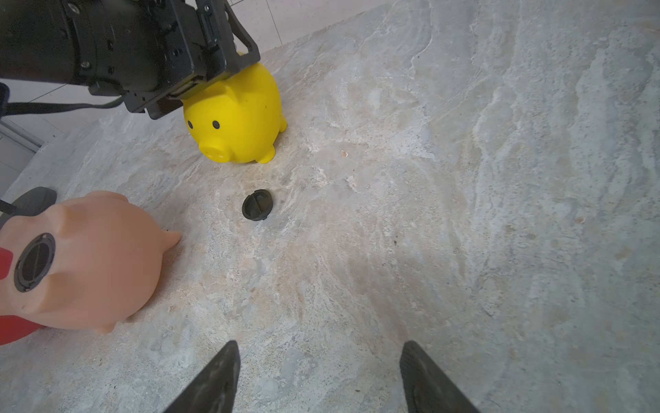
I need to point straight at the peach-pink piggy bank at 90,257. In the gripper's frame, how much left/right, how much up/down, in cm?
Left 18.6 cm / down 2.1 cm.
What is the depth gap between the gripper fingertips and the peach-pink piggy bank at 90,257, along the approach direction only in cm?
9.0 cm.
